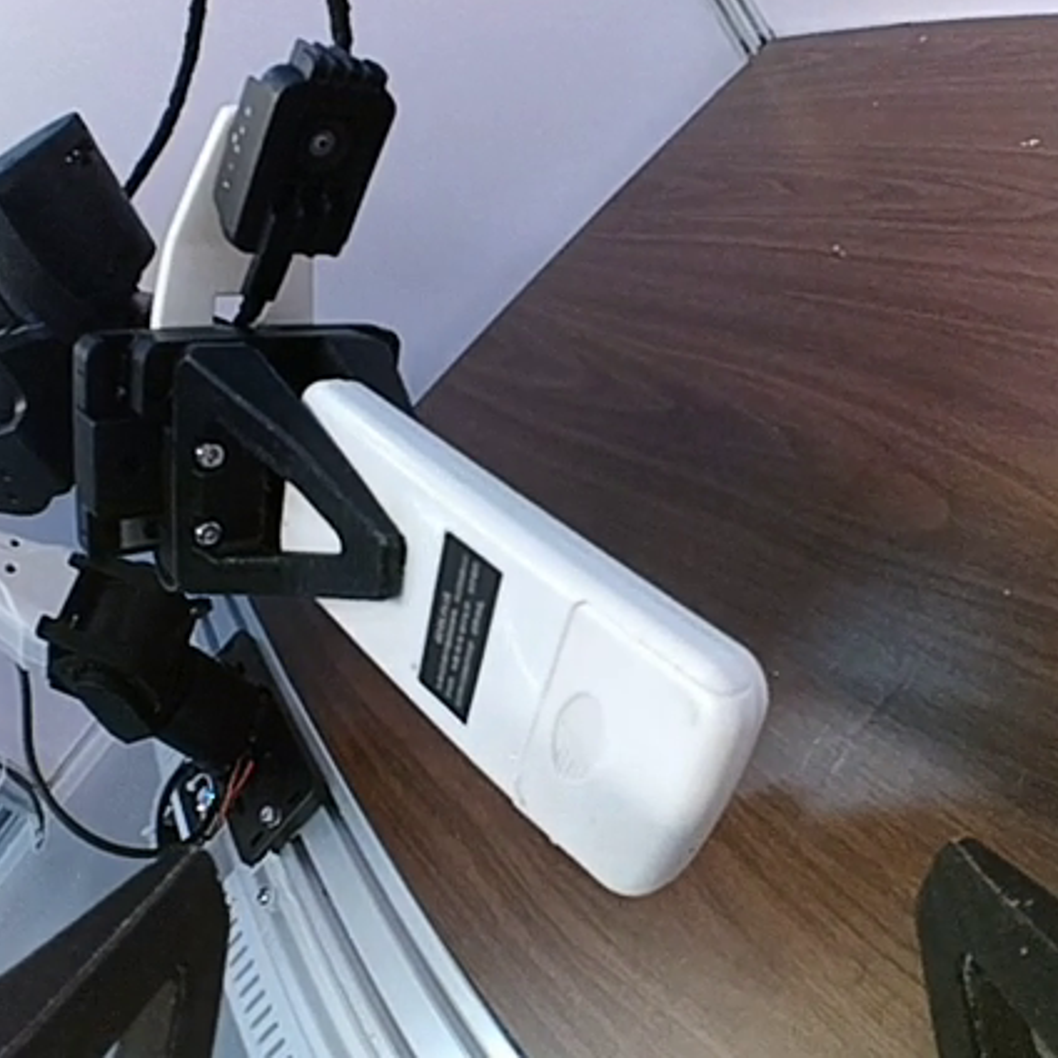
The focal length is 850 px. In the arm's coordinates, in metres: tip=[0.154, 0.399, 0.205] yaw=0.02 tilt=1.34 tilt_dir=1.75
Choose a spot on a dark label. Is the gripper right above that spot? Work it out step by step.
Dark label: pixel (467, 582)
Spot straight below the gripper: (948, 1040)
Offset right in the picture ≈ -0.028 m
Offset up in the picture ≈ 0.071 m
Picture right, in the arm's axes = (cos(yaw), sin(yaw)) = (cos(0.02), sin(0.02)) = (1.000, 0.020)
Picture up, in the arm's axes = (-sin(yaw), cos(yaw)) = (-0.020, 1.000)
Move = offset right × picture right + offset up × picture up = -0.028 × (1.000, 0.020) + 0.071 × (-0.020, 1.000) = (-0.029, 0.070) m
Target = tip + move = (0.154, 0.399) + (-0.029, 0.070) = (0.125, 0.469) m
Length of the move = √((-0.029)² + 0.070²) = 0.076 m
Lined up (within 0.02 m)? 0.076 ≥ 0.02, so no
